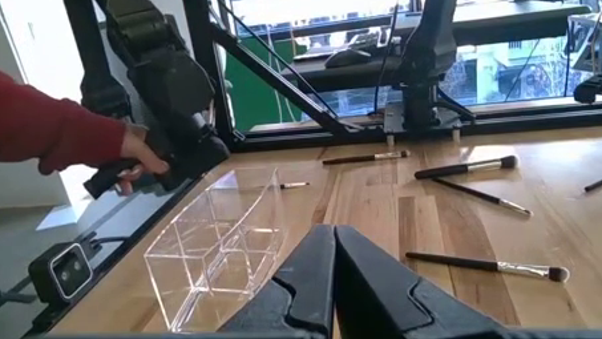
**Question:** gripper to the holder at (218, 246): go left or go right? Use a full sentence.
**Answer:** Compared with the jaws, the holder at (218, 246) is off to the left.

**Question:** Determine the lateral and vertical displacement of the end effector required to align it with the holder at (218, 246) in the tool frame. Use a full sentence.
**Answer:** In the end effector's frame, pointing the fingers straight at the holder at (218, 246) calls for a shift of 3.9 inches to the left and 7.7 inches down.

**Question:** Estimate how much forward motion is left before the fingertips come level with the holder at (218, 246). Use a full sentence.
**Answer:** In the gripper's forward direction, the gap from the tips to the holder at (218, 246) measures 12.9 inches.

